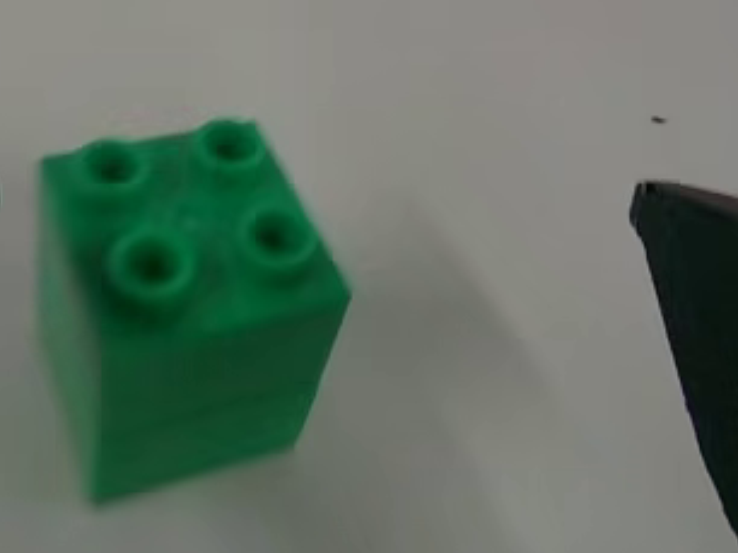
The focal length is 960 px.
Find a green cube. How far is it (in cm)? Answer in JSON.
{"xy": [194, 295], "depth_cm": 10.7}
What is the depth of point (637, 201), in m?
0.103
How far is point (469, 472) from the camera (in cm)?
12.8
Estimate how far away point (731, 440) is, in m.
0.081
